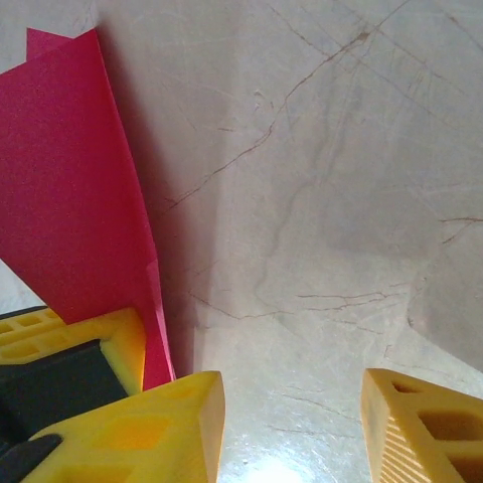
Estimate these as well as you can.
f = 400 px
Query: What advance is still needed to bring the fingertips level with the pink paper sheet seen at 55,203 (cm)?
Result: I'd say 7.5 cm.
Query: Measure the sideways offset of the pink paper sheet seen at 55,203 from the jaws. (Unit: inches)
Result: Something like 3.6 in to the left.
